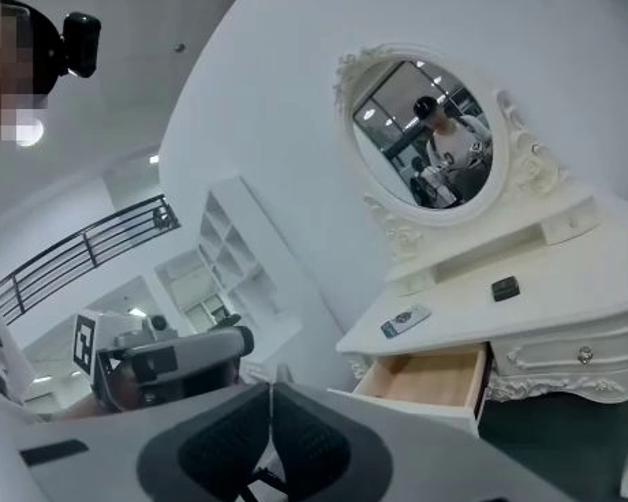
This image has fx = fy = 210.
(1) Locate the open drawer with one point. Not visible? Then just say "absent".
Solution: column 426, row 378
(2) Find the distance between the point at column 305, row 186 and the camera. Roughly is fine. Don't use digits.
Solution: one hundred thirteen centimetres
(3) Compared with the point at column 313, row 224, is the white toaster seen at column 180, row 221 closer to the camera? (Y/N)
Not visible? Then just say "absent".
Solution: absent
